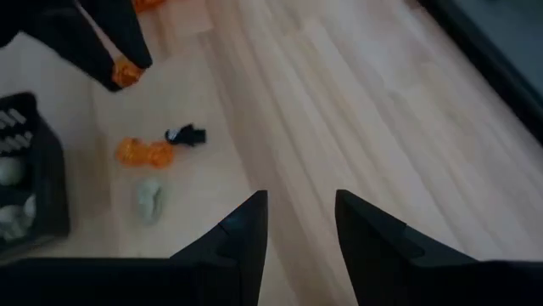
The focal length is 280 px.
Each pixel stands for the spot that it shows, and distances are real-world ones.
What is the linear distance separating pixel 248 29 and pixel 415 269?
1.010 feet

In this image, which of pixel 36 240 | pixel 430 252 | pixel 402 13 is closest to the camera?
pixel 430 252

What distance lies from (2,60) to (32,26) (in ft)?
0.602

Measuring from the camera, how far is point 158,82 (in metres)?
0.273

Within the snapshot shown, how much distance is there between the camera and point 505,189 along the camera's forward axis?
0.797 feet

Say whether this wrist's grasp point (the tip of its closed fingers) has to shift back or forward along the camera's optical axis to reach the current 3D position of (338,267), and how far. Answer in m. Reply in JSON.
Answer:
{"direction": "forward", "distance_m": 0.100}

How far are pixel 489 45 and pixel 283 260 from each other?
307 mm

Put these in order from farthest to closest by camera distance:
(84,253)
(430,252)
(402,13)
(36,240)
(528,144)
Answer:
(402,13), (528,144), (84,253), (36,240), (430,252)

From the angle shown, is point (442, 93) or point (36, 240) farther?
point (442, 93)

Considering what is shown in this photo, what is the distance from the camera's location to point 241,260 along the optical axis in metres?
0.061

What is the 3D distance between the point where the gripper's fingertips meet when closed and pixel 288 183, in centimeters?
12.7

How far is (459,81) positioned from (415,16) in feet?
0.330

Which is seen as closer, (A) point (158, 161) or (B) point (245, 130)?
(A) point (158, 161)

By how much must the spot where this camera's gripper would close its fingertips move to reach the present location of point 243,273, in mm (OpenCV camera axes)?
(-18, 9, -44)

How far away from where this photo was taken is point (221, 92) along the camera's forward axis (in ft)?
0.893

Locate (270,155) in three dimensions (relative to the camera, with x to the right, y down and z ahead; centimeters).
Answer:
(-0.4, 0.1, 24.6)

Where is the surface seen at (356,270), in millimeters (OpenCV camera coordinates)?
(25, 36, 84)

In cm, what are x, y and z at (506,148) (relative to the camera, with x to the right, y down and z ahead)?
(22.1, -0.6, 26.1)

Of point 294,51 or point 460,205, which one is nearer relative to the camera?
point 460,205

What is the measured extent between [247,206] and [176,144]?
0.579 ft

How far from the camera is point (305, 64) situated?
0.292 m

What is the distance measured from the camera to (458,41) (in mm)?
309

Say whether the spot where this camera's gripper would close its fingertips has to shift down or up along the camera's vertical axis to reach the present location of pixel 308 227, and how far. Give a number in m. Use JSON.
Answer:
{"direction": "down", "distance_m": 0.040}

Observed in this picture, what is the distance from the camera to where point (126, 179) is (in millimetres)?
231

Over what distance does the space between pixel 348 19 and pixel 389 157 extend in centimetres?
17.8

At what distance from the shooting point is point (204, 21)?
0.312 metres

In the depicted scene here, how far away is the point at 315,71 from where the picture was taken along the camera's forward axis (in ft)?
0.945
